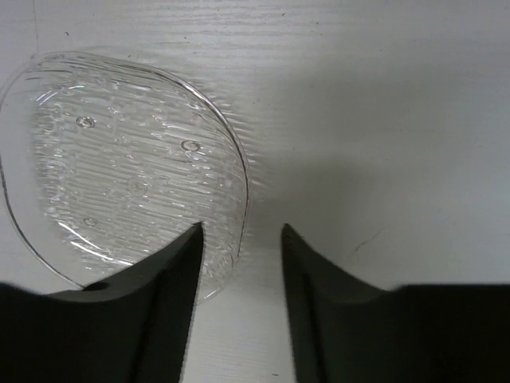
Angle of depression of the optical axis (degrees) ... 65
